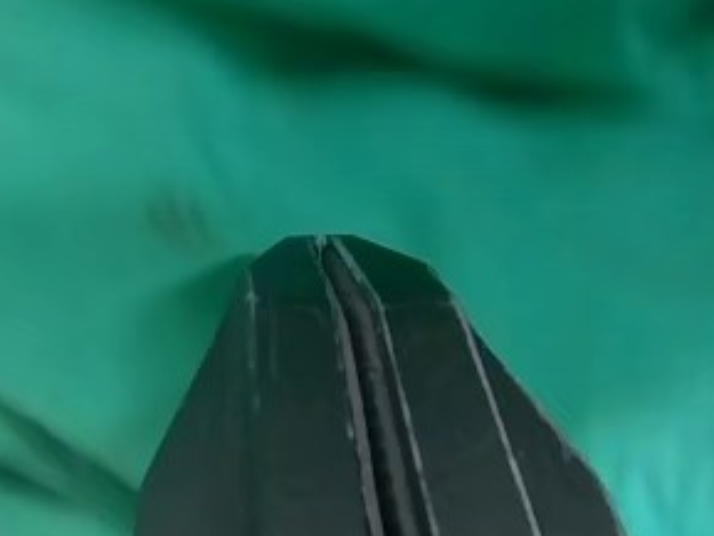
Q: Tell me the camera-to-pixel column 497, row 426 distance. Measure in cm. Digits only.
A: 6.8
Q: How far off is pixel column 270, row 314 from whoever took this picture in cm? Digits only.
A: 7.3
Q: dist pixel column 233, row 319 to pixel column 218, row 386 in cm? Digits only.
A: 0.7
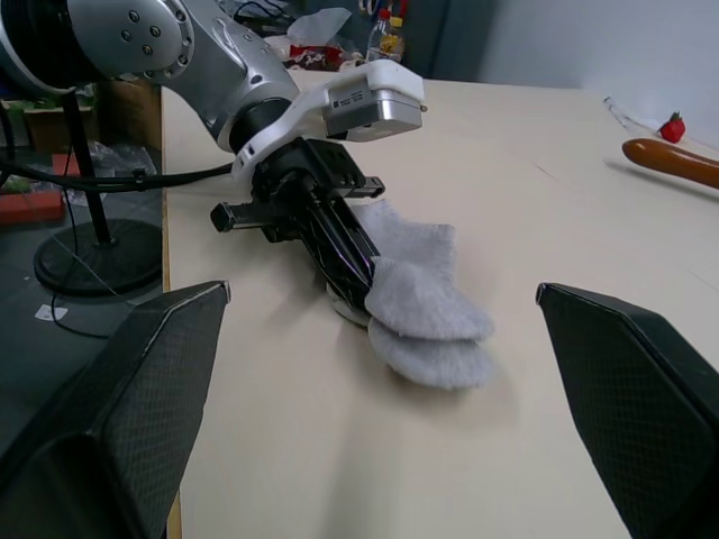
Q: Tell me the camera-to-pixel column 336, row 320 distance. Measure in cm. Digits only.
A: 25.2
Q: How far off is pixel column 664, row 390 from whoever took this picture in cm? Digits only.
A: 6.2
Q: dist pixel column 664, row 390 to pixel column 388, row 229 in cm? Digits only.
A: 25.3
